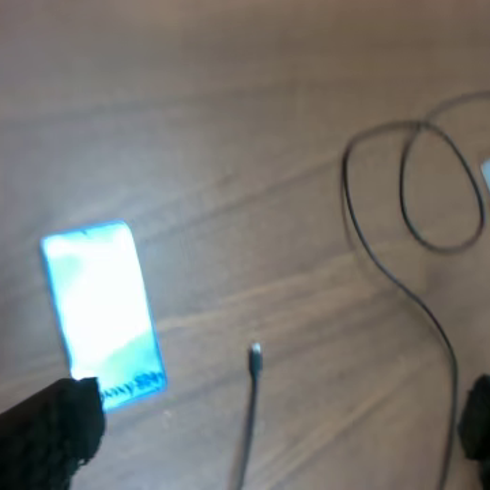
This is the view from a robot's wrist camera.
<question>What's the minimum gripper opening that fits around the phone (mm)? No need to be exact. Answer in a sentence.</question>
<answer>My estimate is 73 mm.</answer>
<question>Longest side of the phone — how long (mm)? No need to be exact. Tell me briefly.</question>
<answer>Approximately 157 mm.</answer>
<question>i need the depth for the phone
Report lengths in mm. No need to be exact. Tell me briefly.</question>
<answer>Roughly 390 mm.</answer>
